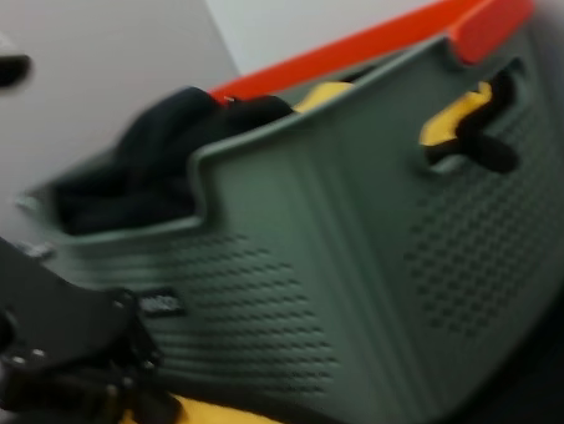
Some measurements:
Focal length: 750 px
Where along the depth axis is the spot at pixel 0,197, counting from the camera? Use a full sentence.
The camera sees the spot at pixel 0,197 at a depth of 68.1 centimetres.
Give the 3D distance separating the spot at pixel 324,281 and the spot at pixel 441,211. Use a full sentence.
From the spot at pixel 324,281 to the spot at pixel 441,211 it is 7.6 centimetres.
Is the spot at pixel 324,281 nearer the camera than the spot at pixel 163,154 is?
yep
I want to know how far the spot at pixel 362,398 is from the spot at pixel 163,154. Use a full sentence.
Taking depth into account, the spot at pixel 362,398 and the spot at pixel 163,154 are 18.0 centimetres apart.
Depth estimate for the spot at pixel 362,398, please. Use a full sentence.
Looking through the camera, the spot at pixel 362,398 is about 41.2 centimetres away.
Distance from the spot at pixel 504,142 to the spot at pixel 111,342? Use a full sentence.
The segment joining the spot at pixel 111,342 and the spot at pixel 504,142 has a length of 24.9 centimetres.
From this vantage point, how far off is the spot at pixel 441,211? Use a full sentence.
Along the camera's viewing axis, the spot at pixel 441,211 is 40.5 centimetres out.
